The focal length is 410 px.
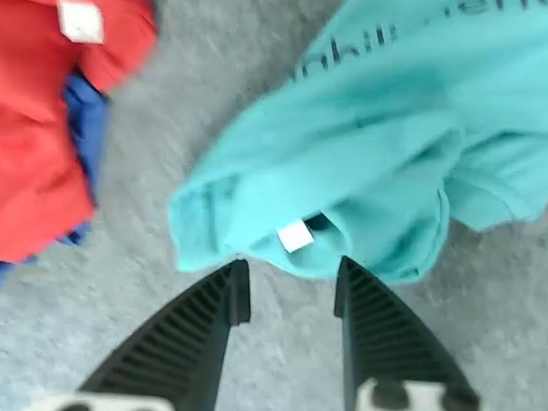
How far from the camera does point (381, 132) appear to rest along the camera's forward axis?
0.542 feet

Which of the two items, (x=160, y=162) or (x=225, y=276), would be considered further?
(x=160, y=162)

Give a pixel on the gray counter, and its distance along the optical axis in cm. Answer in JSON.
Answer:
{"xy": [123, 287], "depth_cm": 24.3}

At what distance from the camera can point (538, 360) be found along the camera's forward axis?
267 mm

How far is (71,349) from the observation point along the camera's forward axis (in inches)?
10.31

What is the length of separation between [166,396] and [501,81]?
0.18 m

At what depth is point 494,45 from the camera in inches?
6.97

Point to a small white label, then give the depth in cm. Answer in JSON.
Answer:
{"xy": [295, 236], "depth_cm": 18.4}

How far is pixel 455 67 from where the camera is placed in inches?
7.19

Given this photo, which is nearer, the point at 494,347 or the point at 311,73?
the point at 311,73

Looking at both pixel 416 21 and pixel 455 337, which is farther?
pixel 455 337

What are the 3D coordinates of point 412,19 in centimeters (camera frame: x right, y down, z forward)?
(5.9, -8.0, 17.8)

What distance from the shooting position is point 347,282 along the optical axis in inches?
4.78

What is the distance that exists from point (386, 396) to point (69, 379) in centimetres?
26.3

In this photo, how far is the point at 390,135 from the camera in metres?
0.16

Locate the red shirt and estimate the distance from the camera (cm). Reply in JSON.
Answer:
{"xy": [32, 122], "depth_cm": 19.2}

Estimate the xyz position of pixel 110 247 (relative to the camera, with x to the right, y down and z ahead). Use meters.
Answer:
(-0.093, 0.024, 0.234)

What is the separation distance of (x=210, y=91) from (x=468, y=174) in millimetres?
132

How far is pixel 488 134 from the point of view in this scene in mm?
194

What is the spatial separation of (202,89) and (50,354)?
19.6cm

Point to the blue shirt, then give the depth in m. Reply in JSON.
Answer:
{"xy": [89, 122], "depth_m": 0.206}
